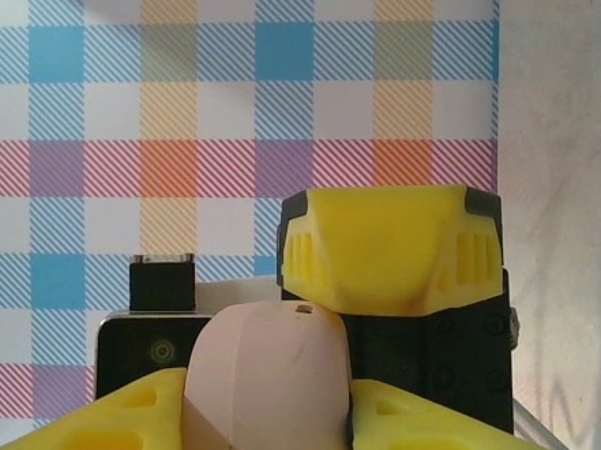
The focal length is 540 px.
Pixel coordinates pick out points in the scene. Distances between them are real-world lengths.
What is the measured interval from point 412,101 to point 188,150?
342 mm

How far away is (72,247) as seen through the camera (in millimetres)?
808

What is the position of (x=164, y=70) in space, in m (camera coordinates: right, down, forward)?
(-0.207, -0.235, 0.792)

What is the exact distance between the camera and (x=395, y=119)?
2.629 ft

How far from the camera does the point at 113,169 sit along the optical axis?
801 millimetres

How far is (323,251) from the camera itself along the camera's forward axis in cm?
10.4

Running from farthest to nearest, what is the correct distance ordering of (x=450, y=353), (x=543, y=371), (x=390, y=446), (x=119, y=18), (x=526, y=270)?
(x=119, y=18), (x=526, y=270), (x=543, y=371), (x=450, y=353), (x=390, y=446)

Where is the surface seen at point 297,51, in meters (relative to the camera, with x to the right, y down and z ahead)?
(-0.005, -0.260, 0.793)

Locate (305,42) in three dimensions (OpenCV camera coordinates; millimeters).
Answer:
(7, -272, 792)

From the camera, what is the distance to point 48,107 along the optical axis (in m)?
0.79

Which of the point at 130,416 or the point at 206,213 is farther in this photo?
the point at 206,213

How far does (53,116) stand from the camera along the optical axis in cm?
79.5

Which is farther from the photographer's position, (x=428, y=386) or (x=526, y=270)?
(x=526, y=270)

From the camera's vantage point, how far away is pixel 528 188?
65.7 centimetres

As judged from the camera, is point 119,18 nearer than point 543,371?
No

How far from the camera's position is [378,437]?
0.07 m

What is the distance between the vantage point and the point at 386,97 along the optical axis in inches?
31.46

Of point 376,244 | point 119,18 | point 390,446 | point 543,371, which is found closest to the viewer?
point 390,446

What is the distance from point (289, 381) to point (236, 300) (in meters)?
0.11

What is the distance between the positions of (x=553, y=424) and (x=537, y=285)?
149mm

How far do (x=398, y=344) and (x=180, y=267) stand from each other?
76 mm

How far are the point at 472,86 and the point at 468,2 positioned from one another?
0.12 m

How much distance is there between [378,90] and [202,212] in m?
0.32
